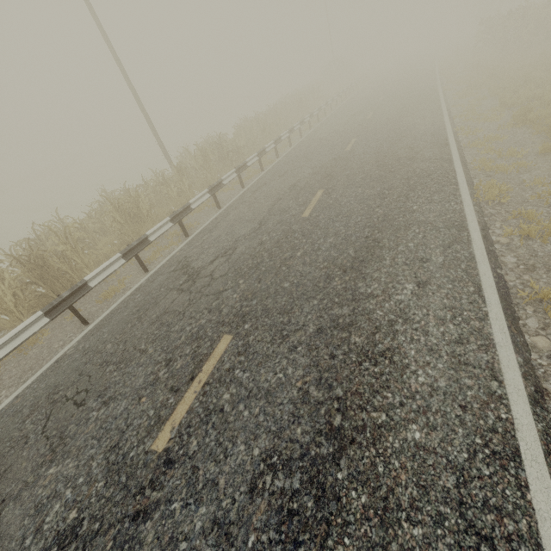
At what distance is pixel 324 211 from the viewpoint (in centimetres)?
726

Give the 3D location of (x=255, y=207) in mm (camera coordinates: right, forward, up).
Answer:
(-657, 8945, 2194)

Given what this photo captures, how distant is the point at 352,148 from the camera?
11.3m

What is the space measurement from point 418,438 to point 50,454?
4.51m

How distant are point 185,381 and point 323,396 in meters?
1.98

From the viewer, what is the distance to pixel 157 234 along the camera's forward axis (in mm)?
7738

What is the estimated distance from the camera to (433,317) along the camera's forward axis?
3.80 m

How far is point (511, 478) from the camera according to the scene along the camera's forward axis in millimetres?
2336

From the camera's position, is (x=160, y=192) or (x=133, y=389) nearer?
(x=133, y=389)

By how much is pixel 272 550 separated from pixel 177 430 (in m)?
1.64

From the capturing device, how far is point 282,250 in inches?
244

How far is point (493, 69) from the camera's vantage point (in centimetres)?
1570

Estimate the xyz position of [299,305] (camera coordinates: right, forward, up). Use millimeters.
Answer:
(396, 4609, -497)

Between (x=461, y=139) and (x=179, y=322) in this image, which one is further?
(x=461, y=139)

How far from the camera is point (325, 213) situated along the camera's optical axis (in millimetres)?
7109

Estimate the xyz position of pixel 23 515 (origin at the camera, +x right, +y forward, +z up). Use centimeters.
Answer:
(-280, 306, -267)

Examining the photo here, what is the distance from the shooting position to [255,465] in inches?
112

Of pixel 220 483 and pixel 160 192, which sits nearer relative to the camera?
pixel 220 483

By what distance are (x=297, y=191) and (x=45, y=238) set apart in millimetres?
9186

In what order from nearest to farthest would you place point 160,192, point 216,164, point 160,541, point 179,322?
point 160,541 < point 179,322 < point 160,192 < point 216,164

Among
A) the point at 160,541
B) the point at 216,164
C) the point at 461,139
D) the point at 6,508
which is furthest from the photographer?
the point at 216,164

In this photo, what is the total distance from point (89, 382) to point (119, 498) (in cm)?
221
